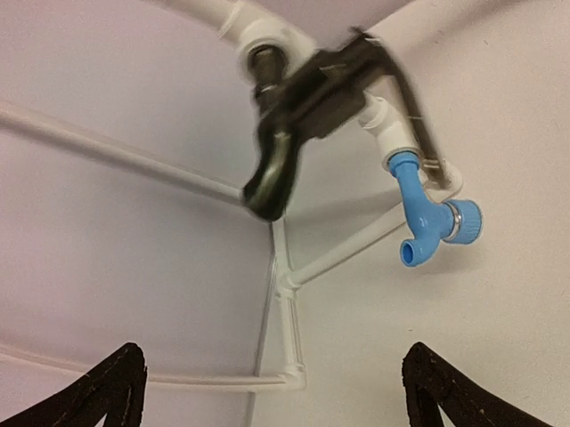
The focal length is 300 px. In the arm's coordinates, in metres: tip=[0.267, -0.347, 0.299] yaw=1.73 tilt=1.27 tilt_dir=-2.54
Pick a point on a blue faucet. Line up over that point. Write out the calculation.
Blue faucet: pixel (427, 209)
Where the gripper would land: (506, 346)
Error right in the picture ≈ 0.013 m (measured in the arm's xy plane; from this camera angle, the point appears left of the landing spot)
Error up in the picture ≈ 0.103 m
Picture right, in the arm's axes = (cos(yaw), sin(yaw)) = (cos(1.73), sin(1.73)) = (-0.159, 0.987)
Picture up, in the arm's axes = (-sin(yaw), cos(yaw)) = (-0.987, -0.159)
Move = error right × picture right + error up × picture up = 0.013 × (-0.159, 0.987) + 0.103 × (-0.987, -0.159) = (-0.104, -0.004) m
Target = tip + move = (0.267, -0.347) + (-0.104, -0.004) = (0.163, -0.351) m
Length of the move = √((-0.104)² + (-0.004)²) = 0.104 m
Already lined up (within 0.02 m)? 0.104 ≥ 0.02, so no
